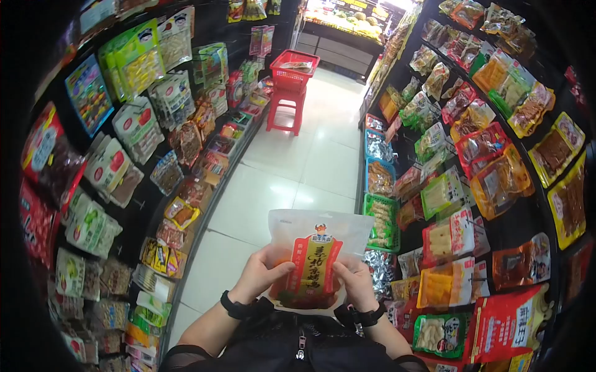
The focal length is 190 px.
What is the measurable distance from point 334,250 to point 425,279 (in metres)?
0.557

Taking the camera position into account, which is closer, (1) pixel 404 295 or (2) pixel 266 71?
(1) pixel 404 295

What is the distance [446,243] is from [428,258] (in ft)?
0.369

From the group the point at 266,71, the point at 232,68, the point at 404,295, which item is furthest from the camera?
the point at 266,71

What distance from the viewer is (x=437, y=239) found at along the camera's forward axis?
2.015 feet

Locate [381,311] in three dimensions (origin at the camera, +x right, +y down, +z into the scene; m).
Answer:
(0.140, 0.238, 0.289)

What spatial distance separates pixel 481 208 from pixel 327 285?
23.15 inches

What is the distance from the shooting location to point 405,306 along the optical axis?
669 millimetres

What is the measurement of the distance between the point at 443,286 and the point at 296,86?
148.7cm

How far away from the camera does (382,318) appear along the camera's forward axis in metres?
0.286

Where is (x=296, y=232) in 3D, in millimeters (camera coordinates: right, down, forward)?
(-20, 73, 302)

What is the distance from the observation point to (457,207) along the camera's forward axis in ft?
2.180

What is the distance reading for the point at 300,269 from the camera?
0.996ft

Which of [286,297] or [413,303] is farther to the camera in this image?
[413,303]

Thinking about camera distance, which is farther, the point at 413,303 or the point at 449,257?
the point at 413,303

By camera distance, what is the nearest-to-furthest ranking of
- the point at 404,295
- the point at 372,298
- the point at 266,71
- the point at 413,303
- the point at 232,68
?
the point at 372,298 < the point at 413,303 < the point at 404,295 < the point at 232,68 < the point at 266,71

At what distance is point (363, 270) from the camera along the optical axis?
0.330 m

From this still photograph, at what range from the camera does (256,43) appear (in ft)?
3.694

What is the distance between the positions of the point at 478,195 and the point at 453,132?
0.330 meters

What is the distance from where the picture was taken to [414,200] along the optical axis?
3.369 ft

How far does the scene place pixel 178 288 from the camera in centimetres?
82.6

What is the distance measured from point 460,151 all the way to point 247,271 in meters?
0.821

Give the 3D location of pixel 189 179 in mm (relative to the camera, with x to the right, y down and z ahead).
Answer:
(-780, -57, 1069)
